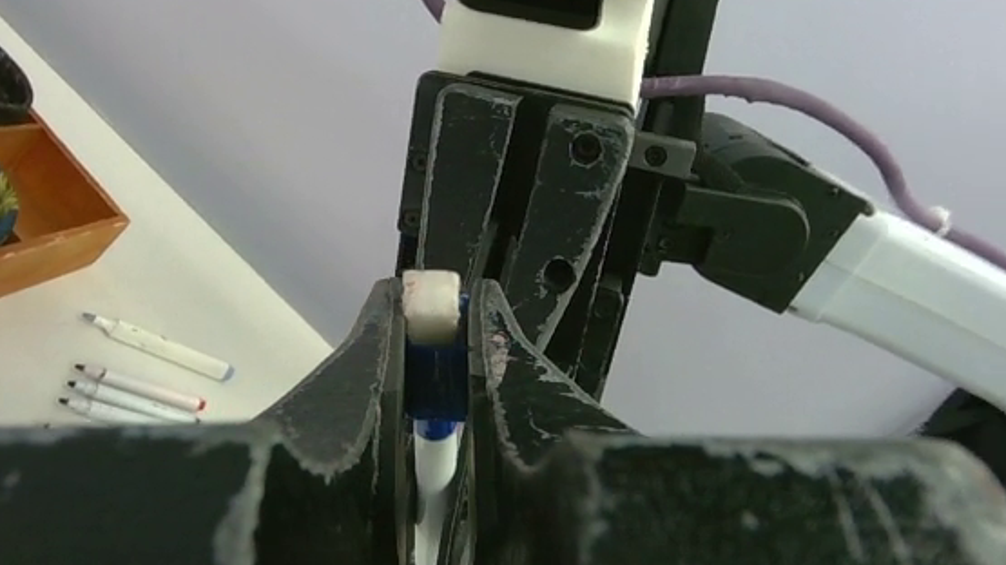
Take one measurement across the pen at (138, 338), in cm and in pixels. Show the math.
Actual size ≈ 11.1 cm
Edge pixels: (81, 315), (231, 375)
Size in the image = √((231 − 81)² + (375 − 315)²) = 162 px
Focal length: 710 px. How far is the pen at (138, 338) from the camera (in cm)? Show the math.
Distance = focal length × actual size / size in the image = 710 × 11.1 / 162 = 48.6 cm
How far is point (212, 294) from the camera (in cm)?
57.0
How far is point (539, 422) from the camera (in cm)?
7.6
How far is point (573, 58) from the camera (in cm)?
20.1
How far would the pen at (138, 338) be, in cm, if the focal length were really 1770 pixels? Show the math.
Distance = focal length × actual size / size in the image = 1770 × 11.1 / 162 = 121.3 cm
